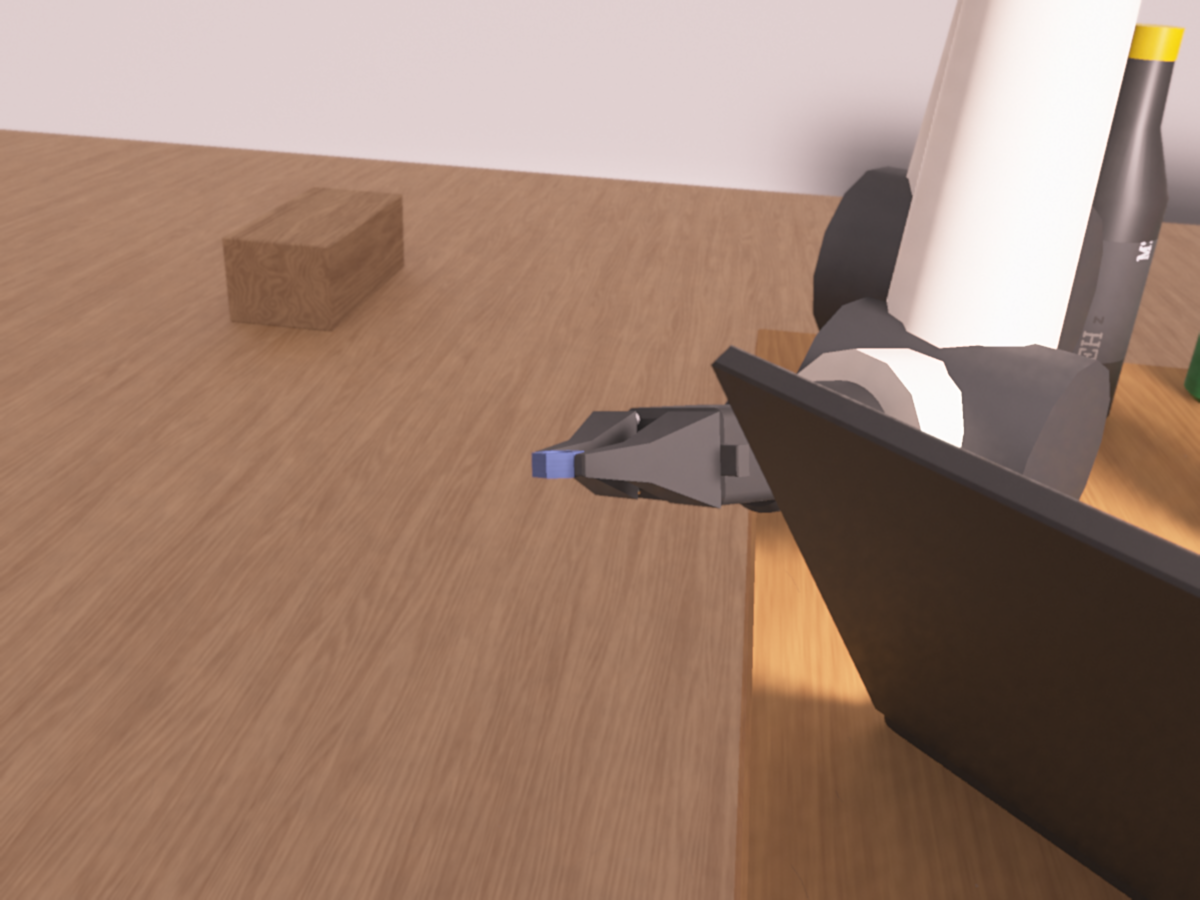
Please report the distance between the lens and the nut @ (553, 464). In centimeters, please. Round it. Reply in plain English.
About 37 centimetres from the camera.
What is the distance between the nut @ (553, 464) and the point at (971, 427), measured point to point in centimeters? Round it. Reply in plain English.
~19 centimetres
What's the distance from my viewpoint to the point at (1049, 475) in centimeters? Round it. Reply in plain English.
Roughly 47 centimetres from the viewpoint.
Which object has the greater depth, the point at (1142, 34) or the point at (932, 170)? Reply in plain English.
It's the point at (1142, 34).
Say which is more distant from the camera: the point at (839, 388) or the point at (35, 423). Reply in plain English.
the point at (35, 423)
Estimate the distance from the camera to the point at (662, 655). In centimeters, please. Round it. Reply in plain English.
I'd say 177 centimetres.
